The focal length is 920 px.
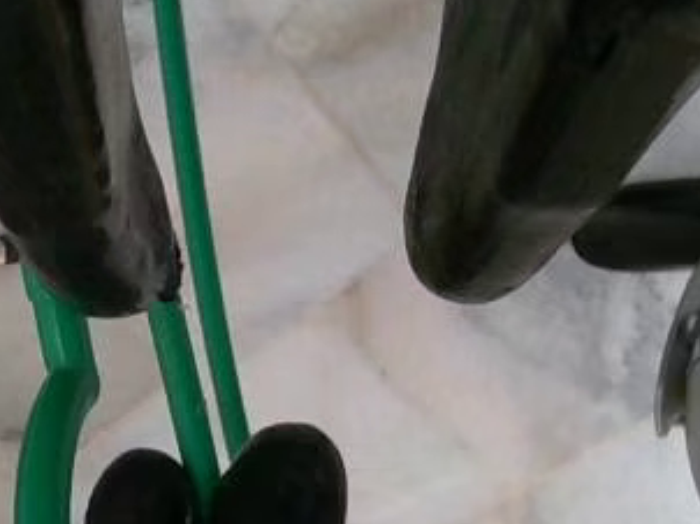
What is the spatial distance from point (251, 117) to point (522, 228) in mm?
701

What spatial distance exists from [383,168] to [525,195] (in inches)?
27.05

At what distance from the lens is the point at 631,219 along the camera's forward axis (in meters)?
0.719

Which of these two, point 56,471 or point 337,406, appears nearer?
point 56,471

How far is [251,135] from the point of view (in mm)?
774

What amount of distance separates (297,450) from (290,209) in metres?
0.665

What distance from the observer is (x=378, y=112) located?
75.3 centimetres

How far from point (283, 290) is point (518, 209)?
0.730 meters

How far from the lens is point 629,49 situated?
0.067 meters

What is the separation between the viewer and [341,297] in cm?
80.0

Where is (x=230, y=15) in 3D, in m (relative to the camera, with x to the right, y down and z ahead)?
(-0.097, -0.195, 0.748)

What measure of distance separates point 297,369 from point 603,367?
255 millimetres

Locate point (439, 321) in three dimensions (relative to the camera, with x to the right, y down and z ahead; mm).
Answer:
(72, 52, 792)

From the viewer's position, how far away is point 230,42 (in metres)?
0.754

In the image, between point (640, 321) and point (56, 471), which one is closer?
point (56, 471)

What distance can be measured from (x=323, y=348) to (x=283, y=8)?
0.287 m

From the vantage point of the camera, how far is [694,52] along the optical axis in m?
0.068

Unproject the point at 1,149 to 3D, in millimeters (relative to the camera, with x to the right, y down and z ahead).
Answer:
(-26, -8, 65)

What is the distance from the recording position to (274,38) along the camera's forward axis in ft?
2.457

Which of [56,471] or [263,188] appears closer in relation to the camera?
[56,471]

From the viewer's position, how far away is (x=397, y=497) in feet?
2.788
